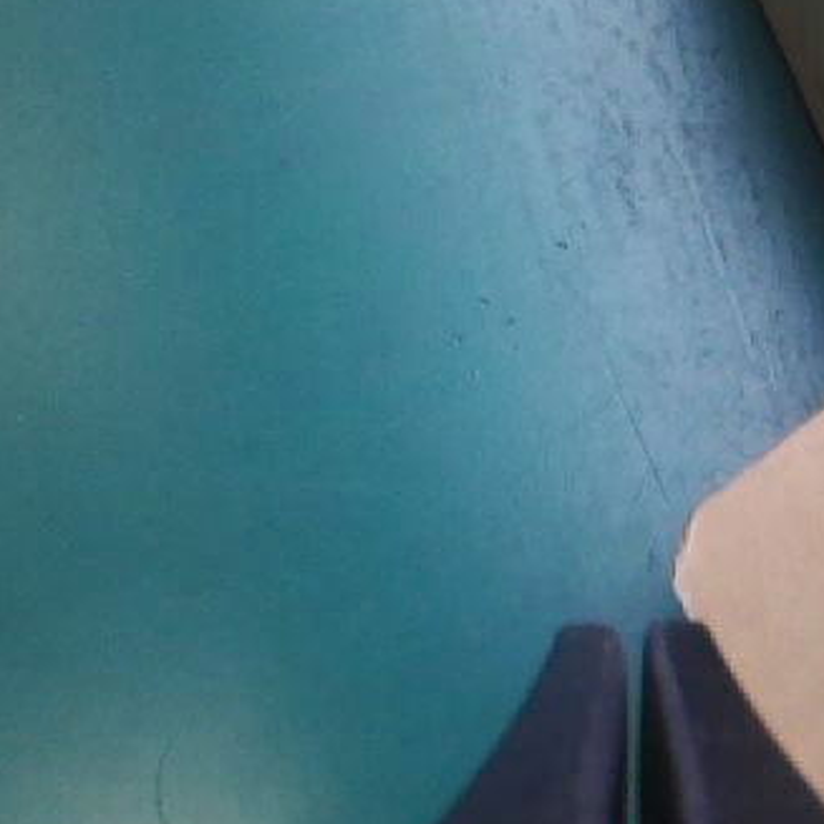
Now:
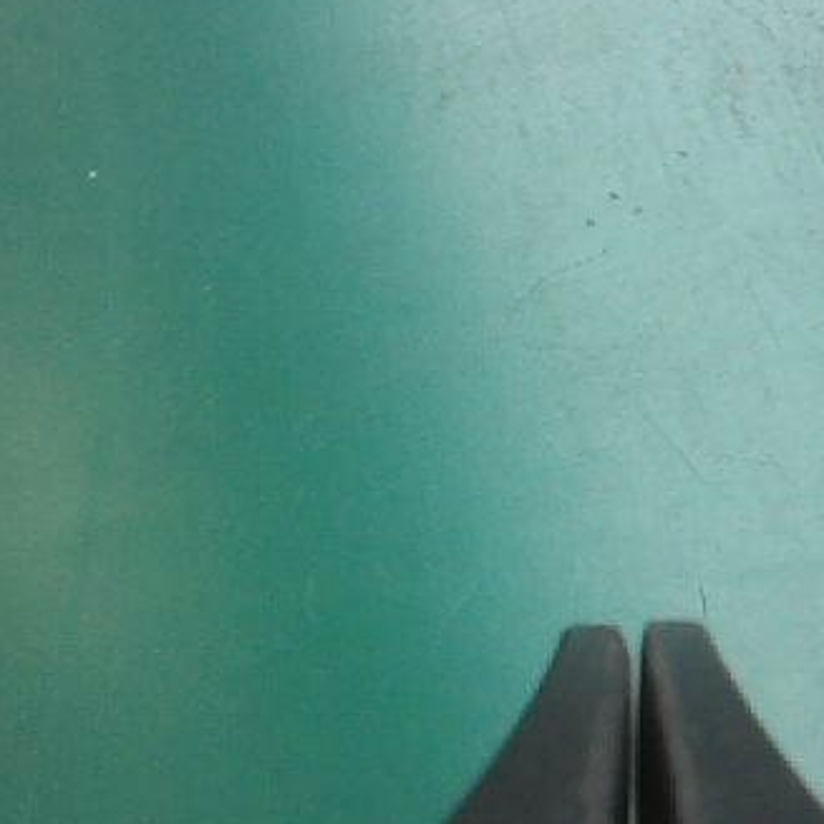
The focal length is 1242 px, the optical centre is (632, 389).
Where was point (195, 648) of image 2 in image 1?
out of view
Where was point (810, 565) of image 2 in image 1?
hidden
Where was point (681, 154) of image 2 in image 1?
[559, 243]
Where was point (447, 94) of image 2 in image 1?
[287, 155]
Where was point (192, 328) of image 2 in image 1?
[6, 470]
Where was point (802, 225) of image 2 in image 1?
[693, 340]
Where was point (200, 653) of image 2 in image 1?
out of view
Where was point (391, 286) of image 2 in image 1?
[229, 415]
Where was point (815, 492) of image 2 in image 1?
hidden
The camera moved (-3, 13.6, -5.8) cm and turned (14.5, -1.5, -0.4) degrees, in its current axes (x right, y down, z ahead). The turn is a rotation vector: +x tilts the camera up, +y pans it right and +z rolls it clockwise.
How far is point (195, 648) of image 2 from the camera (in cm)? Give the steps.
In image 1: out of view, so can't triangulate
Depth by eye: about 36.4 cm
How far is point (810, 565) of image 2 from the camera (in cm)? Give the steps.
In image 1: hidden, so can't triangulate
Depth by eye: about 36.5 cm
